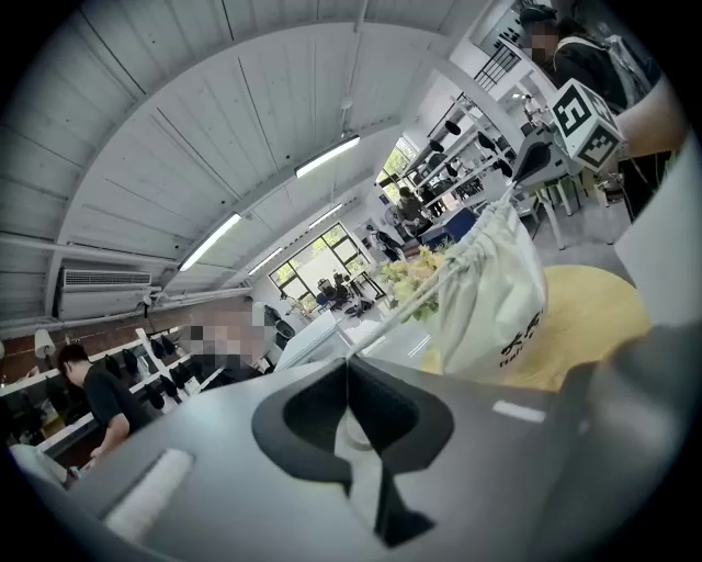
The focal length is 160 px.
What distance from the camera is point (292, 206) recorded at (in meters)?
3.581

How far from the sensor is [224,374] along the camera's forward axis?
1.894 m

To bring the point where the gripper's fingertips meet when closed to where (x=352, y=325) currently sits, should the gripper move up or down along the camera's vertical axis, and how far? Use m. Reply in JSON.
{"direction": "down", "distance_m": 0.953}

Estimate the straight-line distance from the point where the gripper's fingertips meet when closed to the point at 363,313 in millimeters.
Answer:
3579

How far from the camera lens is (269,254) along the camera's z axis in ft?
14.668

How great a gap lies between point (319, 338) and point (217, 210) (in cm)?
243.2

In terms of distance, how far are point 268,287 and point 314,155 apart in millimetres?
3731

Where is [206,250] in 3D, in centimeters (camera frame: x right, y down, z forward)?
(-262.5, -50.8, 255.2)

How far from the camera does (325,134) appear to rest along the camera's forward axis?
213.8 cm

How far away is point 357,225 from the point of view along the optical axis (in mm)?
5097

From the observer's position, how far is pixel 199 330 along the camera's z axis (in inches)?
80.94

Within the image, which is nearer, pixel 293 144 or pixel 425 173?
pixel 293 144

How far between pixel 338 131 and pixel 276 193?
1.554 meters

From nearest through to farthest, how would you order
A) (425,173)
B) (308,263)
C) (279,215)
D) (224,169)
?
1. (224,169)
2. (425,173)
3. (279,215)
4. (308,263)

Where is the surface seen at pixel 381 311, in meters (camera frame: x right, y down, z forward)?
(0.676, 0.646, 3.098)

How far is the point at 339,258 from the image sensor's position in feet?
16.363

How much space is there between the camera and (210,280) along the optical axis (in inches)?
136.11

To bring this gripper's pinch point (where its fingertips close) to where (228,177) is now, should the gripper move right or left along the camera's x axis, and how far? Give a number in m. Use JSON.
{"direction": "left", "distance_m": 1.535}

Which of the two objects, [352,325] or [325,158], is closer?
[325,158]

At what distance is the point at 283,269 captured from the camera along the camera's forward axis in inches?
187.43

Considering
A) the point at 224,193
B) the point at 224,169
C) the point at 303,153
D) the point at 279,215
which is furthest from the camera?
the point at 279,215

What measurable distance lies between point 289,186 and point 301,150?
762 millimetres

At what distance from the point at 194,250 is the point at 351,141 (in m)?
2.793

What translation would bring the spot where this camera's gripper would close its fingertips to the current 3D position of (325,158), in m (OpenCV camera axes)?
(-0.319, -1.843, 2.042)

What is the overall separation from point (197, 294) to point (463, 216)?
200.54 inches

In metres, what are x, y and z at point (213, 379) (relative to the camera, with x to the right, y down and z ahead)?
(-1.863, 1.430, 1.726)

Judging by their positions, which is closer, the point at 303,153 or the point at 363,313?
the point at 303,153
